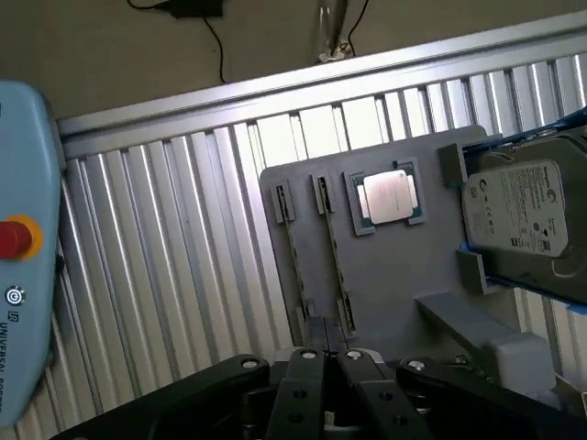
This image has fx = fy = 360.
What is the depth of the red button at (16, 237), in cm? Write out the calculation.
Physical size ≈ 2.8 cm
Opposite edges: (16, 222), (16, 258)
Apparent size = 258 - 222 = 36 px
Depth = focal length × physical size / apparent size = 360 × 2.8 / 36 = 28.0 cm
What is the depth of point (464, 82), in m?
0.33
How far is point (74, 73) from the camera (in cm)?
117.1
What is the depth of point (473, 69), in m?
0.33
